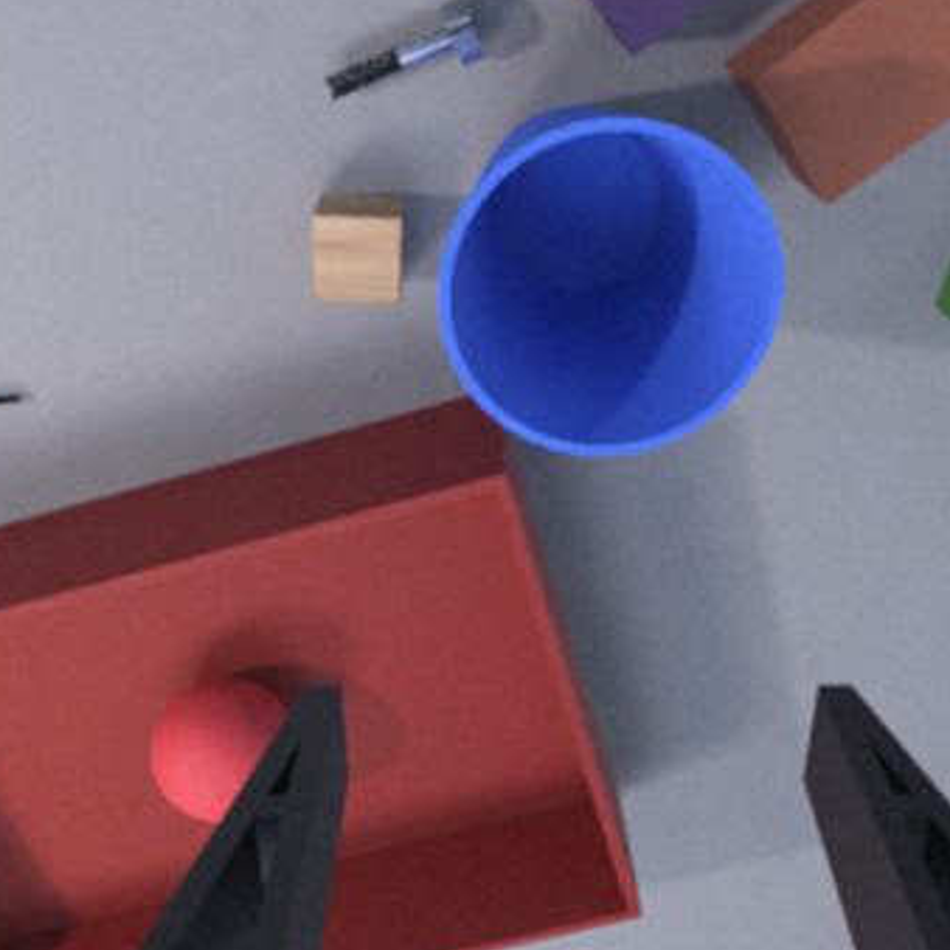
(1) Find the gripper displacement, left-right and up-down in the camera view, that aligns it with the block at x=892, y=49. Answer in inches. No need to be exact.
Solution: 4 in to the right and 2 in up.
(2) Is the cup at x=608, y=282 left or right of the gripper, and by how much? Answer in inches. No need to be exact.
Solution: 1 in to the right.
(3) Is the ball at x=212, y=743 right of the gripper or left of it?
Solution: Left.
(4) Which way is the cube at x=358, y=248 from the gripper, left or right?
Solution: Left.
